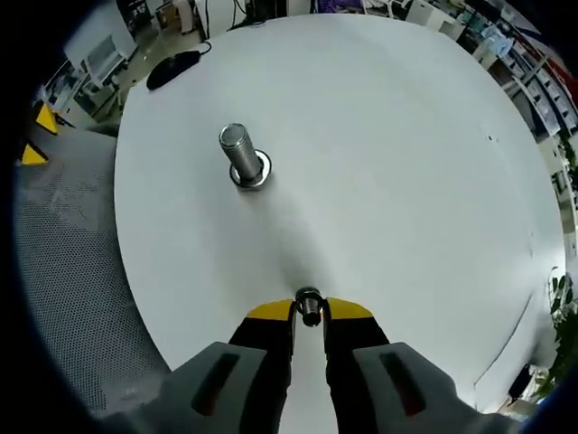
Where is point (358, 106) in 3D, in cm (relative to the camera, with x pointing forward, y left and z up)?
(18.9, -6.7, 12.8)

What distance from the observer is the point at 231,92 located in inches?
7.60

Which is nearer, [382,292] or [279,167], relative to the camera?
[382,292]

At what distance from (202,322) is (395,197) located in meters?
0.212

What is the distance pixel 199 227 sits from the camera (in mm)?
155

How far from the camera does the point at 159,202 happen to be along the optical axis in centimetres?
16.0

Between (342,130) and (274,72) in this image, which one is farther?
(274,72)

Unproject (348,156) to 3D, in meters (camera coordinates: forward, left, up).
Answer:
(0.172, -0.044, 0.056)

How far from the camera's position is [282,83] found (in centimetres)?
19.6

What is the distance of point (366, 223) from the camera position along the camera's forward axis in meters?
0.158

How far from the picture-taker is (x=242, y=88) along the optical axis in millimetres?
195

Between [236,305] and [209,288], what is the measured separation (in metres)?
0.027

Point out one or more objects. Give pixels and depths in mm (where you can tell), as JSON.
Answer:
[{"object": "black mouse", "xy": [176, 65]}, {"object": "stud", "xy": [242, 155], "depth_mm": 117}, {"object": "small metal washer", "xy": [309, 305]}]

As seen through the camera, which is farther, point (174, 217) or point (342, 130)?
point (342, 130)

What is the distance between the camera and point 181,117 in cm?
18.6

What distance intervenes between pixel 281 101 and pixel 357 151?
10.3 centimetres

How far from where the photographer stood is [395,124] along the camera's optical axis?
0.185 meters

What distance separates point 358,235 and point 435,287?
0.332 feet
